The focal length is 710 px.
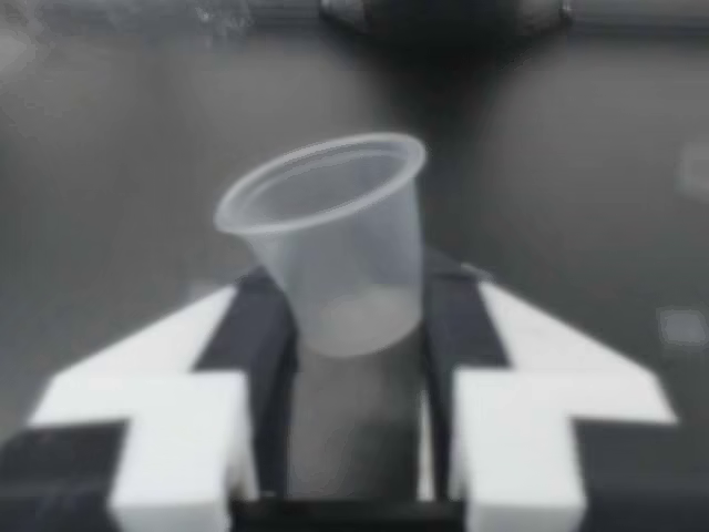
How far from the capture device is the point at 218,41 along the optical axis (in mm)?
572

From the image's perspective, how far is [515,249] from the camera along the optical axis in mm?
375

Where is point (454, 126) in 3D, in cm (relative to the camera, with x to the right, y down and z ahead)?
(6.9, -10.0, 47.2)

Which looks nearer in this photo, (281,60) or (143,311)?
(143,311)

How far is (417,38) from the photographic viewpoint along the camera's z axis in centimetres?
54.6

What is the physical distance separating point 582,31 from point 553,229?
27.3cm

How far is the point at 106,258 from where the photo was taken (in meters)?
0.372

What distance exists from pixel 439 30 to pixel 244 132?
18.1cm

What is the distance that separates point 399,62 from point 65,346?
1.108 ft

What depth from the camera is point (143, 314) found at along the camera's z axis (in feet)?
1.118

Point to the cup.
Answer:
(334, 245)

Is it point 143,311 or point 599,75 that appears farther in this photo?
point 599,75

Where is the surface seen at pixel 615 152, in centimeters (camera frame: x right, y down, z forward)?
(16.8, -7.9, 44.9)

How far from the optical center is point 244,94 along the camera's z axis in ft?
1.672

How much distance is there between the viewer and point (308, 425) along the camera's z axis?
28.9 cm

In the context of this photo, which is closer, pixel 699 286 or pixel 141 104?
pixel 699 286

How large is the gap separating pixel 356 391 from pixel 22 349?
156mm

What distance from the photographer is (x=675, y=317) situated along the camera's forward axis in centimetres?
33.7
